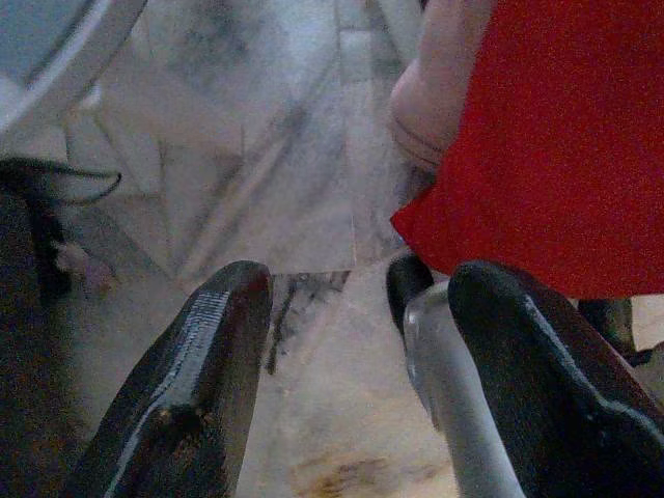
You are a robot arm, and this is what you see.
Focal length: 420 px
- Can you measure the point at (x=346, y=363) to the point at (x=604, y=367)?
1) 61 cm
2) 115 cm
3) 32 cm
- 1
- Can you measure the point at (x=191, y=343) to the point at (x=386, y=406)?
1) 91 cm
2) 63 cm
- 2
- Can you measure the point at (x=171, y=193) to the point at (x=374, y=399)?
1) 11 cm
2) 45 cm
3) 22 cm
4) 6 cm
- 2
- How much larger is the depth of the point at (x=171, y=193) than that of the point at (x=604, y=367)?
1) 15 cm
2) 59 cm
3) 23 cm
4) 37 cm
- 2
